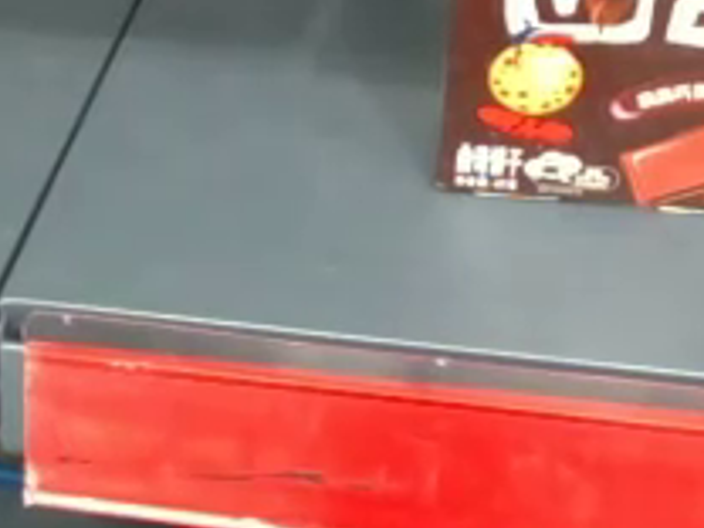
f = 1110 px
- the spot at (x=262, y=133) depth (from camera): 310 mm
- estimated depth of the spot at (x=638, y=198): 286 mm
- depth of the spot at (x=546, y=238): 281 mm
- camera range to the spot at (x=191, y=431): 255 mm
- camera range to the spot at (x=641, y=201): 287 mm
